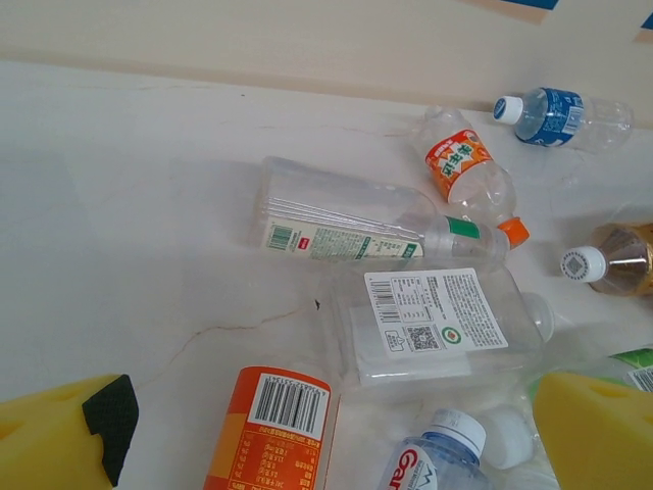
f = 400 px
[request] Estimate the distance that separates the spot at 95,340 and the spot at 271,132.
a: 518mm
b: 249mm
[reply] b
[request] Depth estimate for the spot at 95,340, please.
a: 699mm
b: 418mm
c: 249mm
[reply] c
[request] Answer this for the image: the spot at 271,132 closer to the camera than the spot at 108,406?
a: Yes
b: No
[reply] b
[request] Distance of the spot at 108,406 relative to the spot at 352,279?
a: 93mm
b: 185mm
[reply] b
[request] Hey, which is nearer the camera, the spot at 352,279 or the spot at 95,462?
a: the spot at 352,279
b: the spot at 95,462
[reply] b
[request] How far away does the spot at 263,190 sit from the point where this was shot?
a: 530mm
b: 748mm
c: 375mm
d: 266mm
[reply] d
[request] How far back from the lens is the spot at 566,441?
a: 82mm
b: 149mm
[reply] a
